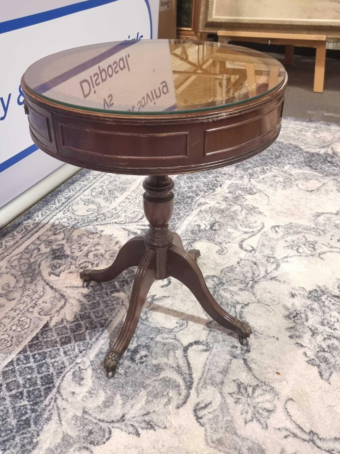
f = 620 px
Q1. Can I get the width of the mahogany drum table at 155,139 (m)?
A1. 0.45 meters.

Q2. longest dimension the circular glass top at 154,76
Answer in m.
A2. 0.51 meters.

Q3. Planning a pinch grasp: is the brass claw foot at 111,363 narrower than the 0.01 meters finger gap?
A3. No.

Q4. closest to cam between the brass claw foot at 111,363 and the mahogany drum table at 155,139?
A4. The mahogany drum table.

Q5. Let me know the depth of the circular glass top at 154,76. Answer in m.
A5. 1.23 meters.

